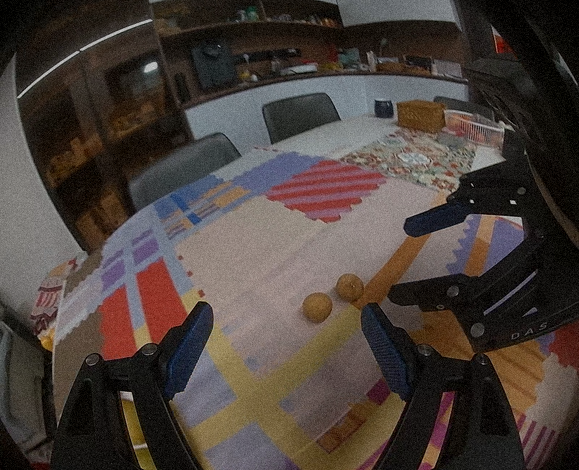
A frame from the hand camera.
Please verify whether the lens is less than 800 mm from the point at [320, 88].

no

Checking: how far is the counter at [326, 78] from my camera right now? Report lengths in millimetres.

roughly 1231 mm

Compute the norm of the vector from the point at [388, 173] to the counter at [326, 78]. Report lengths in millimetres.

roughly 1345 mm

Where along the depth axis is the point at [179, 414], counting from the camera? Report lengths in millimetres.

roughly 145 mm

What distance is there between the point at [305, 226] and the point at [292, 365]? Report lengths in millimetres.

roughly 196 mm

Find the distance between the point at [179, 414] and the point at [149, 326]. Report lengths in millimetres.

roughly 127 mm

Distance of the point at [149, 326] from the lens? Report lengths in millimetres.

roughly 232 mm

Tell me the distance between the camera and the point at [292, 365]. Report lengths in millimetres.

roughly 173 mm

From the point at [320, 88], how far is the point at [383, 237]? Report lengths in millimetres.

roughly 1463 mm

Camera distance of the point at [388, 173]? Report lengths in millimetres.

roughly 391 mm

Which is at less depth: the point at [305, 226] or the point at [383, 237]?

the point at [383, 237]

